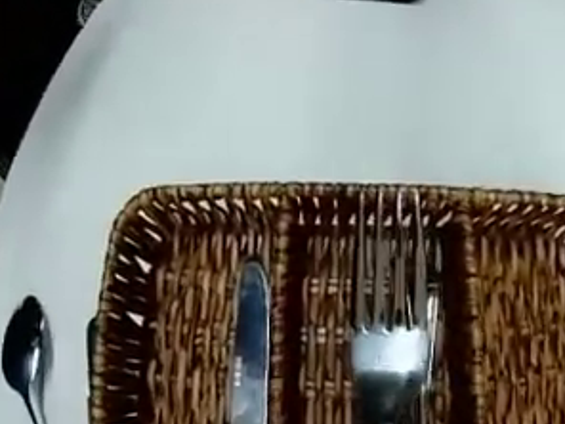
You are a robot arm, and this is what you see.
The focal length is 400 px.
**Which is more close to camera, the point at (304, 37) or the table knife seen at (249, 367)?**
table knife seen at (249, 367)

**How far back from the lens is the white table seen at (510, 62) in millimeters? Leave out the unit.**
269

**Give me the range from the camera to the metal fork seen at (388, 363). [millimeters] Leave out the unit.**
122

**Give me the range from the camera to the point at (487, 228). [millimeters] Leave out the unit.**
199

